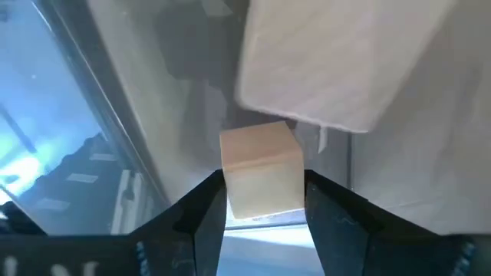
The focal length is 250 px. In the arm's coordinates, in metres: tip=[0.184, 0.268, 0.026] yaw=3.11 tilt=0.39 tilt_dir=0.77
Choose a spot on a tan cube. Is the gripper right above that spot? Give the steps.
Tan cube: pixel (259, 170)
Going straight down, the gripper lands at: (268, 177)
Gap right in the picture ≈ -0.001 m
Gap up in the picture ≈ 0.015 m
Picture right, in the arm's axes = (cos(yaw), sin(yaw)) = (cos(3.11), sin(3.11)) = (-1.000, 0.032)
Picture up, in the arm's axes = (-sin(yaw), cos(yaw)) = (-0.032, -1.000)
Move = gap right × picture right + gap up × picture up = -0.001 × (-1.000, 0.032) + 0.015 × (-0.032, -1.000) = (0.001, -0.015) m
Target = tip + move = (0.184, 0.268) + (0.001, -0.015) = (0.185, 0.253) m
Distance to move = √(0.001² + (-0.015)²) = 0.015 m
Lined up (within 0.02 m)? 0.015 < 0.02, so yes
